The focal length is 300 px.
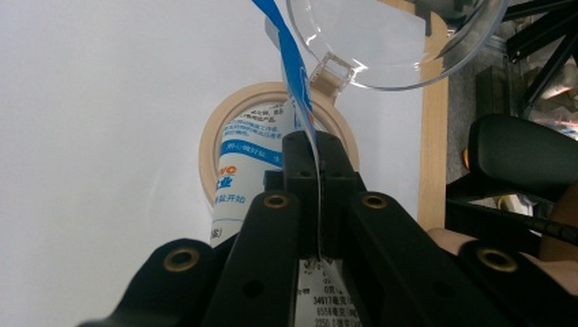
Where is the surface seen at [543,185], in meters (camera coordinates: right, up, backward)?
(0.304, -0.026, -0.350)

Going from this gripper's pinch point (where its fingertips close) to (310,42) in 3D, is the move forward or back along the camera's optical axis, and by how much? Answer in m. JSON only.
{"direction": "forward", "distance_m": 0.028}

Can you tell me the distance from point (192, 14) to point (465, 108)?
1.249m

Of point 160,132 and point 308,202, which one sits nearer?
point 308,202

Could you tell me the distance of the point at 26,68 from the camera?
21.0 centimetres

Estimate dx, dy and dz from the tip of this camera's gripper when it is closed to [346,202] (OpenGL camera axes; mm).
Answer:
(12, -16, 23)

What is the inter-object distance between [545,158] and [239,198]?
1.381ft

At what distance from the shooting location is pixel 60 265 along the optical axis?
188 mm

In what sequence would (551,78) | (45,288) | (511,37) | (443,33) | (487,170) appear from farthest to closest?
(511,37) > (551,78) > (487,170) > (45,288) > (443,33)

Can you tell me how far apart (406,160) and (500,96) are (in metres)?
1.287

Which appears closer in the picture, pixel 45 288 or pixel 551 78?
pixel 45 288

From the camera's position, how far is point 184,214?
0.213 m

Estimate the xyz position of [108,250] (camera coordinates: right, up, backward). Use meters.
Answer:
(-0.121, -0.057, -0.196)

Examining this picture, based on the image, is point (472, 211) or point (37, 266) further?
point (472, 211)

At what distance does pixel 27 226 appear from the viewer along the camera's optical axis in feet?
0.617

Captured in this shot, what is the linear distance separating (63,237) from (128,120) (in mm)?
90

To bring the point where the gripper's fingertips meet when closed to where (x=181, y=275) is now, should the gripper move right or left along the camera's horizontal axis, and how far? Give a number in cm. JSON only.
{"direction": "left", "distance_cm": 2.5}

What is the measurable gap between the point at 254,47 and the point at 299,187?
210 millimetres

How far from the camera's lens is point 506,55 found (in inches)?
52.27

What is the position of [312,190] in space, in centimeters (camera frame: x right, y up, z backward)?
(0.7, -0.7, -8.4)

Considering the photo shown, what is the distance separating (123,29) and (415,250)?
26.6 centimetres

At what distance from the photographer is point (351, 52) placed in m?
0.139

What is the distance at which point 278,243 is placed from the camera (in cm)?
6.3

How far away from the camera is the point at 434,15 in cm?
11.8

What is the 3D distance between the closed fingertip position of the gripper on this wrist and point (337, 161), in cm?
1.8

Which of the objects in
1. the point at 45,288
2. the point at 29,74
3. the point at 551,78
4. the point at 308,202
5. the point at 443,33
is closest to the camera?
the point at 308,202

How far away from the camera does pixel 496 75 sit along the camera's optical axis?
127.3 cm
